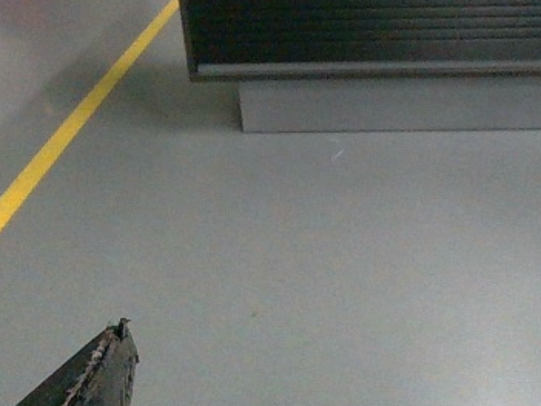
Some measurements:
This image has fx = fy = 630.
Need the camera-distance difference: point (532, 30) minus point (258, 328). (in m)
About 0.30 meters
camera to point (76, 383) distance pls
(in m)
About 0.09 meters
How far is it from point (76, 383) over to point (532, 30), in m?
About 1.31 meters
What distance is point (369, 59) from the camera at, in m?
About 1.29 meters
